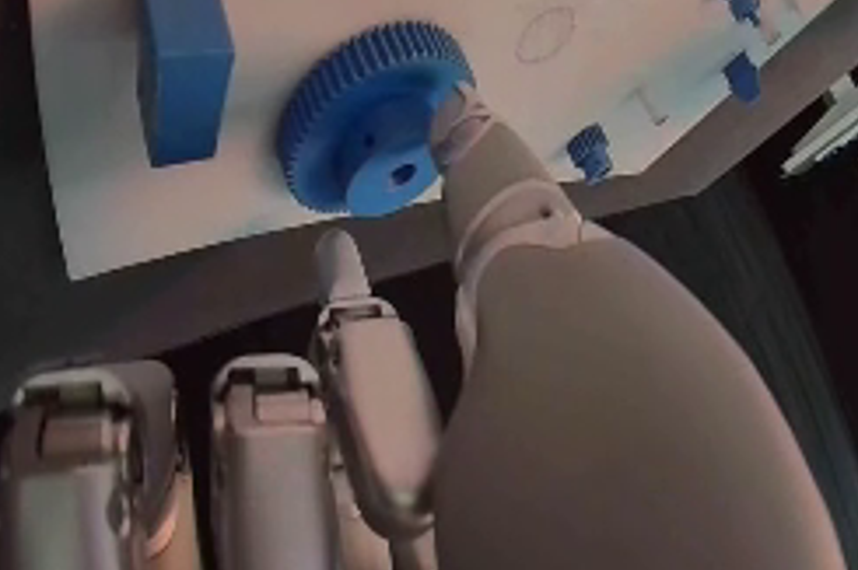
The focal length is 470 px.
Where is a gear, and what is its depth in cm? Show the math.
Location: (369, 117)
Endpoints: (334, 211), (404, 21)
Size in pixels = sqrt((404 - 334)^2 + (211 - 21)^2) = 202 px
Physical size ≈ 5.0 cm
Distance = focal length * physical size / size in pixels = 470 * 5.0 / 202 = 11.6 cm
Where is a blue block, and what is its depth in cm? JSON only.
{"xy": [180, 57], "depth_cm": 5.6}
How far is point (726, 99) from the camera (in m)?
0.326
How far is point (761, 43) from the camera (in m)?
0.248
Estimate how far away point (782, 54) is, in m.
0.297
